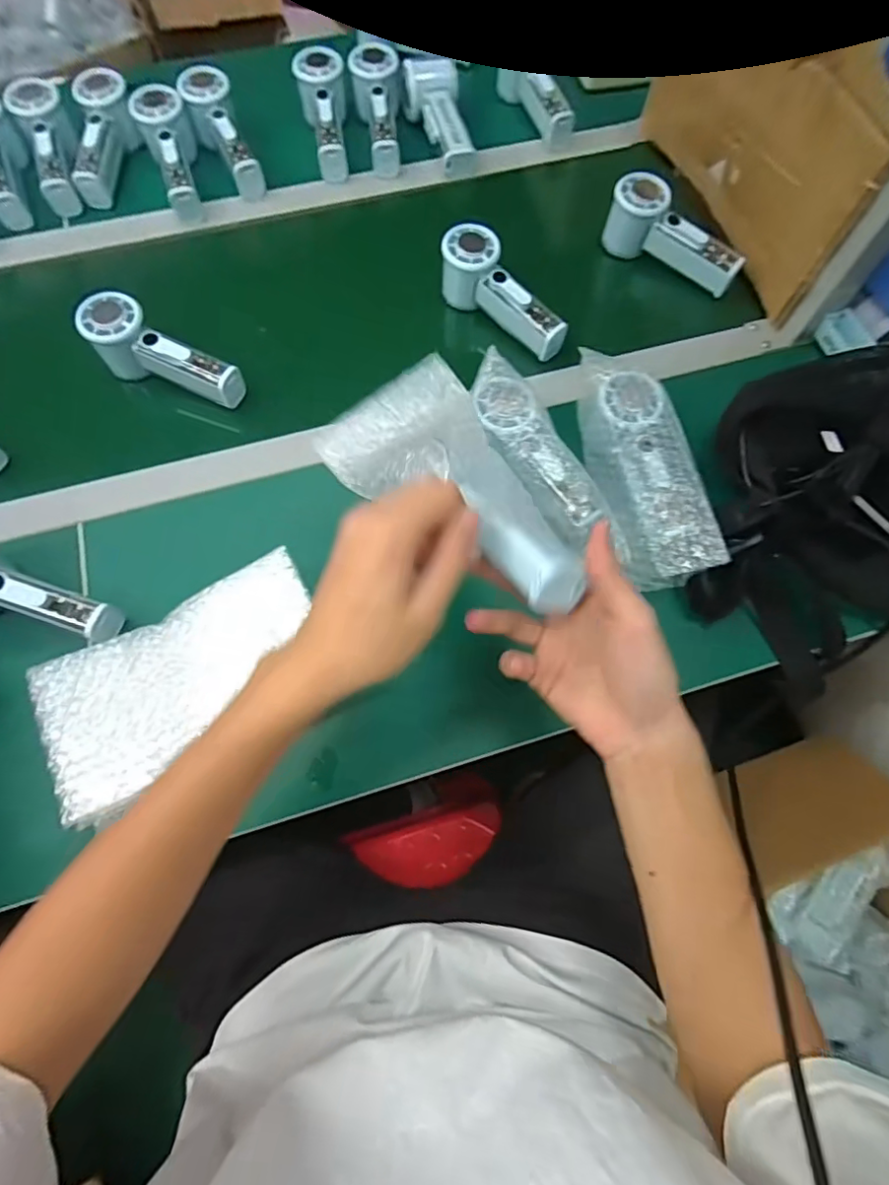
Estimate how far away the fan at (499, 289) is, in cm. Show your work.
Endpoints: (445, 232), (548, 362)
True size ~ 16.9 cm
Apparent size = sqrt((548 - 445)**2 + (362 - 232)**2) = 166 px
Focal length ~ 550 px
Distance = focal length * true size / apparent size = 550 * 16.9 / 166 = 56.0 cm
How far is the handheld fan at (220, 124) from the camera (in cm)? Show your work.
Endpoints: (194, 64), (254, 201)
True size ~ 17.4 cm
Apparent size = sqrt((254 - 194)**2 + (201 - 64)**2) = 150 px
Distance = focal length * true size / apparent size = 550 * 17.4 / 150 = 63.8 cm
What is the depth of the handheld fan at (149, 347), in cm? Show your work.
Endpoints: (77, 306), (234, 409)
True size ~ 18.3 cm
Apparent size = sqrt((234 - 77)**2 + (409 - 306)**2) = 188 px
Distance = focal length * true size / apparent size = 550 * 18.3 / 188 = 53.5 cm
